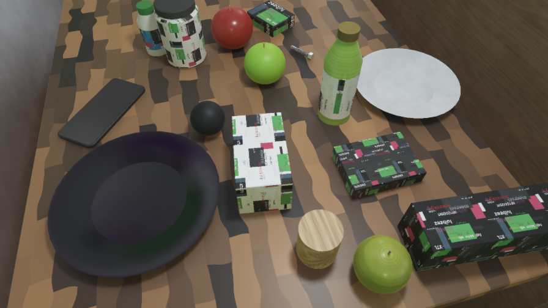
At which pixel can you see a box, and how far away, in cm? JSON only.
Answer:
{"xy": [271, 18], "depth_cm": 74.6}

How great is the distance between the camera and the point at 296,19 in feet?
2.594

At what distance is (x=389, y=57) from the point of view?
0.684 meters

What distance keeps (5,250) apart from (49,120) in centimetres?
28.8

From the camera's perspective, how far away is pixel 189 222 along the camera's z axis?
47.9 centimetres

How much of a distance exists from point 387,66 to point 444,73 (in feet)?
0.334

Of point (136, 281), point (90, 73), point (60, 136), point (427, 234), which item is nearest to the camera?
point (427, 234)

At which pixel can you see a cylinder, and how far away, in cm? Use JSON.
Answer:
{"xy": [318, 238], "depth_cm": 41.3}

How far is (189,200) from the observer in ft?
1.655

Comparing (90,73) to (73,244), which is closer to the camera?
(73,244)

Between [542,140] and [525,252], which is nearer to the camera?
[525,252]

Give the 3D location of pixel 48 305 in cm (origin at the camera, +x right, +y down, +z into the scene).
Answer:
(-27.1, 18.3, 42.6)

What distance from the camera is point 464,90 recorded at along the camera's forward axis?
82.2cm

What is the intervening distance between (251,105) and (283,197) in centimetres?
21.8

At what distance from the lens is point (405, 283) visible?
0.400 m

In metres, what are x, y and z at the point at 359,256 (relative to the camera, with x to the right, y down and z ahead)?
(0.099, 0.120, 0.411)

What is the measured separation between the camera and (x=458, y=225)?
0.414 metres

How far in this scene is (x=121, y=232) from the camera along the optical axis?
0.478 metres

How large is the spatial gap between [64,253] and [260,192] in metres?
0.259

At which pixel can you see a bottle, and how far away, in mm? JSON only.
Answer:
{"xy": [149, 29], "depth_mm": 665}

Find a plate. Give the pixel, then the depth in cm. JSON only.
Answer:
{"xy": [133, 204], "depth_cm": 50.4}
